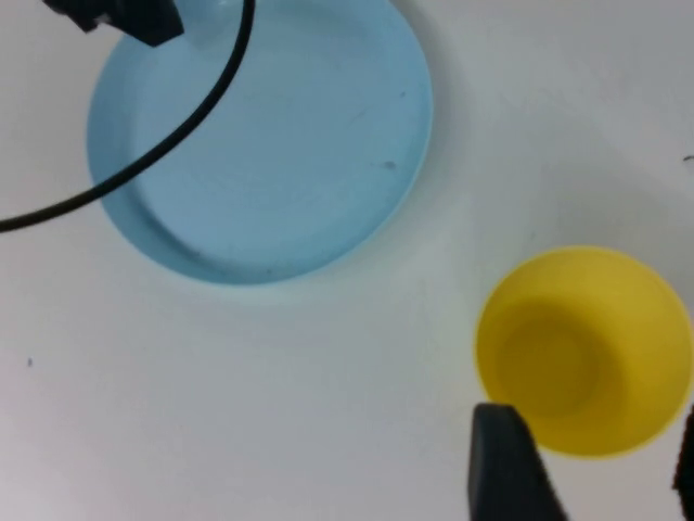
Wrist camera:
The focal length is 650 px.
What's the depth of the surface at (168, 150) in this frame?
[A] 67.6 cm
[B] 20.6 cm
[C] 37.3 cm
[C] 37.3 cm
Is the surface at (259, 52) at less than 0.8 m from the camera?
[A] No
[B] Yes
[B] Yes
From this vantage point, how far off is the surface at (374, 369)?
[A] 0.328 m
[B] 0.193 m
[A] 0.328 m
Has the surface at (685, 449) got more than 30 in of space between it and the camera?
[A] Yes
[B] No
[B] No
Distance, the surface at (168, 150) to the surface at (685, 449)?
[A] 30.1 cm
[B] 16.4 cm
[A] 30.1 cm
